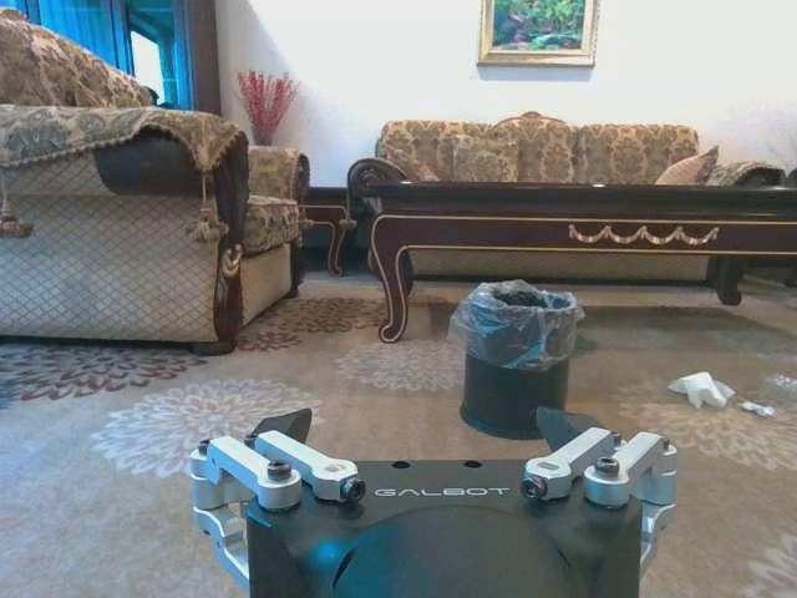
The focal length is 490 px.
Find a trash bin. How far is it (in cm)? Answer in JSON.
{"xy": [513, 327], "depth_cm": 92.4}
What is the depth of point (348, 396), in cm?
117.1
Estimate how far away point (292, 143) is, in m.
3.445
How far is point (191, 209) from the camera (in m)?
1.303
